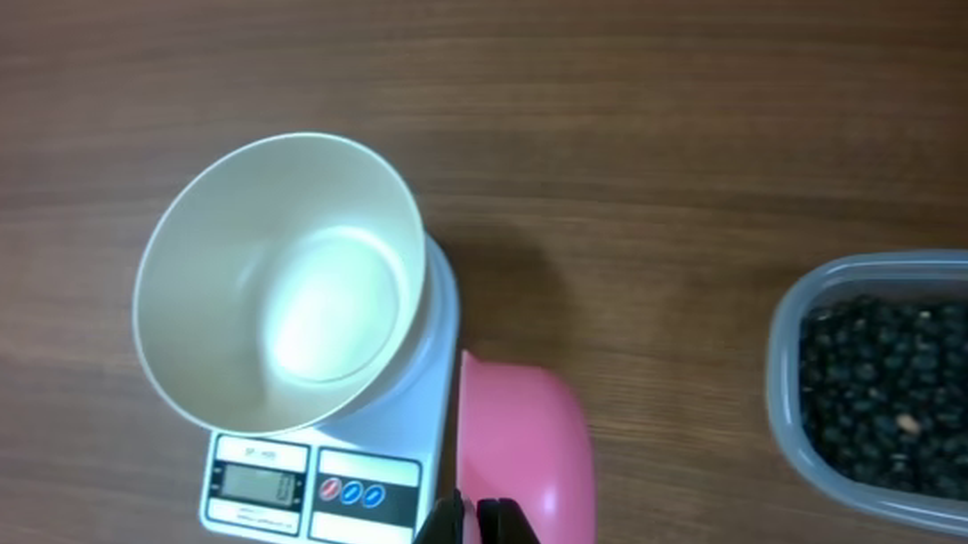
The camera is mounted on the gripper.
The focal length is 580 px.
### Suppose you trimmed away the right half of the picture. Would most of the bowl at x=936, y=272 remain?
No.

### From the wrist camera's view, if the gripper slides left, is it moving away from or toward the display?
Toward.

